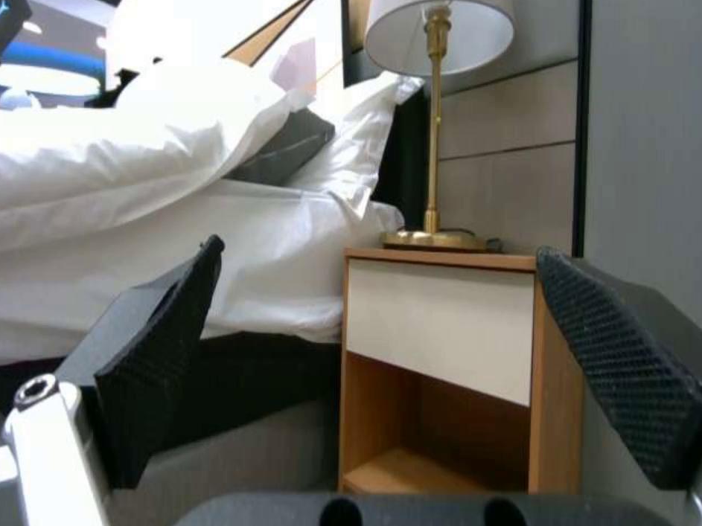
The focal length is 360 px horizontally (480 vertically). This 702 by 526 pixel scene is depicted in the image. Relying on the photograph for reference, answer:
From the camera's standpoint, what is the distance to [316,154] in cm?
87.9

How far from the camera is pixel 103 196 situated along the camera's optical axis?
46.2 cm

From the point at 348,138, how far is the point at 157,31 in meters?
2.195

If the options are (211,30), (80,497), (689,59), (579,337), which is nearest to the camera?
(80,497)

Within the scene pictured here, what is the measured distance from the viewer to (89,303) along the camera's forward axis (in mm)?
470

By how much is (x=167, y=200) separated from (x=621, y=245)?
79.8 cm

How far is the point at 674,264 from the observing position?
62.5cm

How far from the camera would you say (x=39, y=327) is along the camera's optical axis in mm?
436

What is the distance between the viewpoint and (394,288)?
665mm

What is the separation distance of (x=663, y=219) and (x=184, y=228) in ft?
2.684

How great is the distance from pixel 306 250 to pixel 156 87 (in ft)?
1.237

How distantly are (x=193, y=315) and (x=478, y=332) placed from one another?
0.521 metres

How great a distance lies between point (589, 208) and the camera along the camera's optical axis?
0.718m

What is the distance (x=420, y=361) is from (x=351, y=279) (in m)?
0.193

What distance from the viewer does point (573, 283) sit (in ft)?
0.332

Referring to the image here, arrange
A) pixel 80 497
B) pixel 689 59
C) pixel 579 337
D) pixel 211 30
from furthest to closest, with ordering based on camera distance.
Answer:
1. pixel 211 30
2. pixel 689 59
3. pixel 579 337
4. pixel 80 497

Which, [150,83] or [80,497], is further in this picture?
[150,83]

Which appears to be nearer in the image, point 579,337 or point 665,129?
point 579,337

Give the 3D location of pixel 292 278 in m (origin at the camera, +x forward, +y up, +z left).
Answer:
(0.697, -0.023, 0.112)

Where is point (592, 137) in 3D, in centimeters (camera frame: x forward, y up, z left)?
(71.3, 18.8, -48.1)

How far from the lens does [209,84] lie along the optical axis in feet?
2.134

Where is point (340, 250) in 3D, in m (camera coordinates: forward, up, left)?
(0.769, 0.020, 0.023)

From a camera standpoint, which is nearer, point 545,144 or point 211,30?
point 545,144
